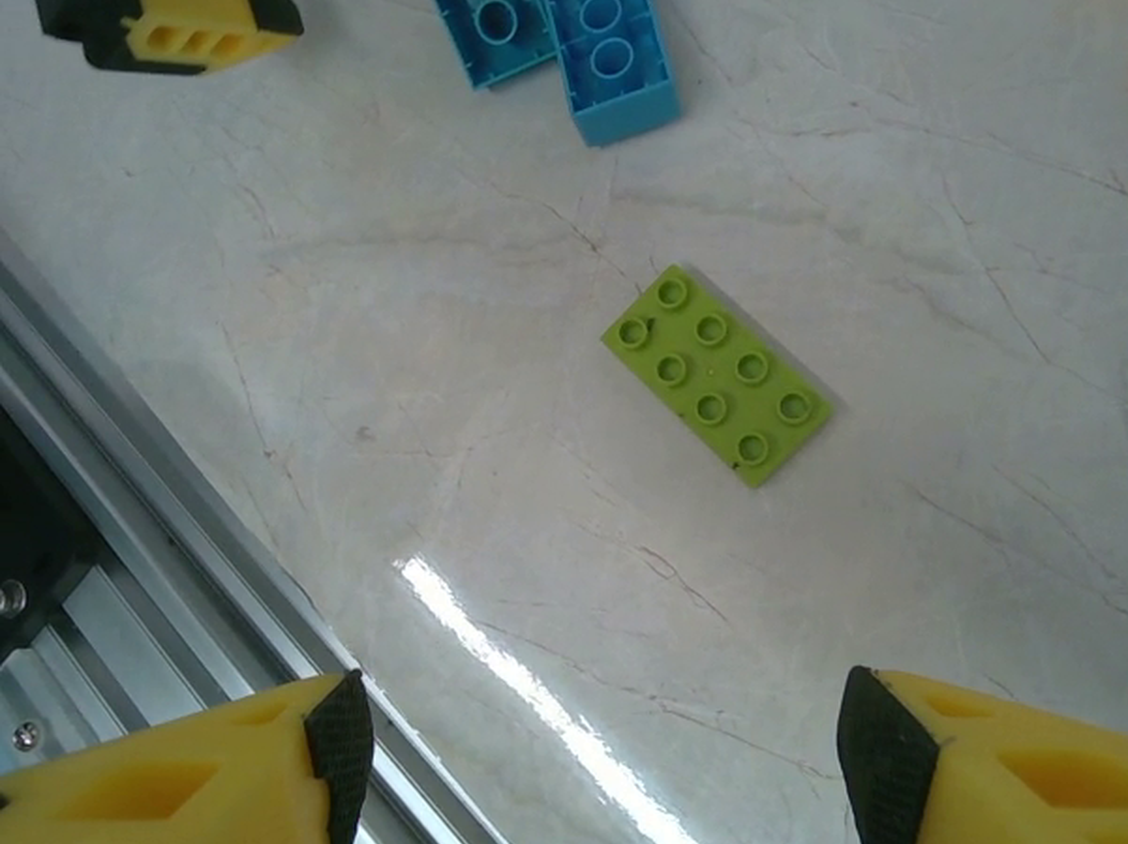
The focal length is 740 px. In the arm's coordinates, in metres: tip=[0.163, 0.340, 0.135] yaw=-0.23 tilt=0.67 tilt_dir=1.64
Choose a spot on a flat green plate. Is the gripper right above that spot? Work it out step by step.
Flat green plate: at (716, 374)
Where the gripper would land: (700, 628)
Gap right in the image ≈ 0.008 m
Gap up in the image ≈ 0.072 m
Image right, in the arm's axes = (cos(yaw), sin(yaw)) = (cos(-0.23), sin(-0.23)) = (0.974, -0.228)
Image up, in the arm's axes = (-sin(yaw), cos(yaw)) = (0.228, 0.974)
Move = gap right · image right + gap up · image up = 0.008 · (0.974, -0.228) + 0.072 · (0.228, 0.974) = (0.024, 0.068) m
New position = tip + move = (0.163, 0.340) + (0.024, 0.068) = (0.187, 0.408) m
Length of the move = √(0.024² + 0.068²) = 0.072 m
Lined up (within 0.02 m)? 0.072 ≥ 0.02, so no
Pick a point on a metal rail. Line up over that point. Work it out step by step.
Metal rail: at (132, 526)
Where the gripper would land: (700, 628)
Gap right in the image ≈ -0.206 m
Gap up in the image ≈ 0.034 m
Image right, in the arm's axes = (cos(yaw), sin(yaw)) = (cos(-0.23), sin(-0.23)) = (0.974, -0.228)
Image up, in the arm's axes = (-sin(yaw), cos(yaw)) = (0.228, 0.974)
Move = gap right · image right + gap up · image up = -0.206 · (0.974, -0.228) + 0.034 · (0.228, 0.974) = (-0.193, 0.080) m
New position = tip + move = (0.163, 0.340) + (-0.193, 0.080) = (-0.030, 0.420) m
Length of the move = √((-0.193)² + 0.080²) = 0.209 m
Lined up to begin with (within 0.02 m)? 0.209 ≥ 0.02, so no
